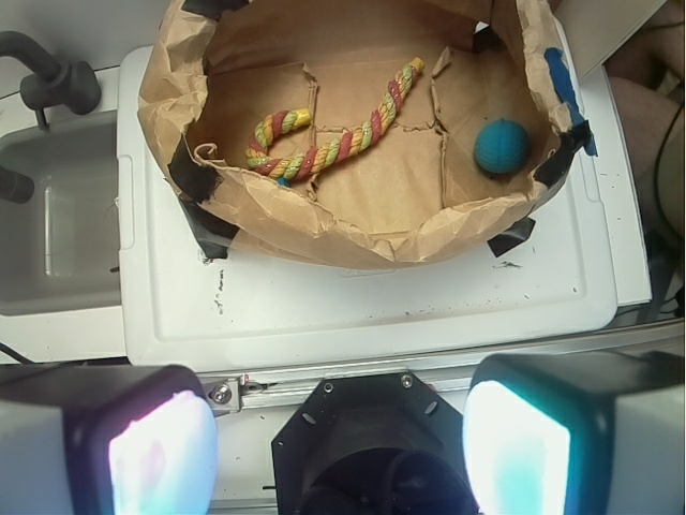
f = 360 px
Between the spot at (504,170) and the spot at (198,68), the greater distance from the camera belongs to the spot at (504,170).
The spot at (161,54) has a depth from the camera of one hundred ninety-five millimetres.
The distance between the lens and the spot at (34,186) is three hundred thirty-six millimetres.
